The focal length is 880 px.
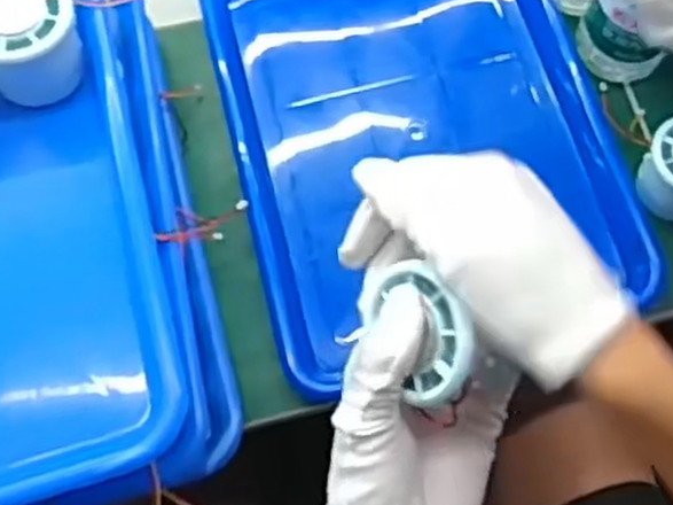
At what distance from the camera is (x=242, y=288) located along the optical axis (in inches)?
24.01

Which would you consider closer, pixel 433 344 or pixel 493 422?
pixel 433 344

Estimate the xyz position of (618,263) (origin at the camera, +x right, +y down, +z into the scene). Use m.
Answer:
(0.190, 0.007, 0.579)

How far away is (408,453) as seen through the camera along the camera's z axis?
371 millimetres

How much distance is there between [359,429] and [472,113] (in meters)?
0.329

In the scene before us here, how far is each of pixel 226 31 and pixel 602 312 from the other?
16.17 inches

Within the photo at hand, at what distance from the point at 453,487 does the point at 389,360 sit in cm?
7.1

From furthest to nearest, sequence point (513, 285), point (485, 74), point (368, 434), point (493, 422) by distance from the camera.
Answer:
1. point (485, 74)
2. point (493, 422)
3. point (368, 434)
4. point (513, 285)

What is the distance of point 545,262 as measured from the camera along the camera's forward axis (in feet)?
1.046

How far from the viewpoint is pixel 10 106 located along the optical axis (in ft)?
1.664

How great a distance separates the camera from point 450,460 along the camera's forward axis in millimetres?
383

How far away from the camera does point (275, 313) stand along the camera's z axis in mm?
559

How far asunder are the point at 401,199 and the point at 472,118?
28.6 centimetres

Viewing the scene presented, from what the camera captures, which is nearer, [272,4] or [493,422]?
[493,422]

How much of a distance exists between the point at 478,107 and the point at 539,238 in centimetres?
32.0

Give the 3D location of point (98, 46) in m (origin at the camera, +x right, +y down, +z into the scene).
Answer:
(-0.130, -0.115, 0.495)

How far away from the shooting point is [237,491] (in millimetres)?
683

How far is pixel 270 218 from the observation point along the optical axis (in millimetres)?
582

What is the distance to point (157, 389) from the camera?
1.443 ft

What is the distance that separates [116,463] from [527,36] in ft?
1.344

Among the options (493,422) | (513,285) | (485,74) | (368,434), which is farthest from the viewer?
(485,74)

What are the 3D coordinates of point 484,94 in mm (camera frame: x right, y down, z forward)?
(109, -115, 628)

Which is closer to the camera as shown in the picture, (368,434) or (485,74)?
(368,434)
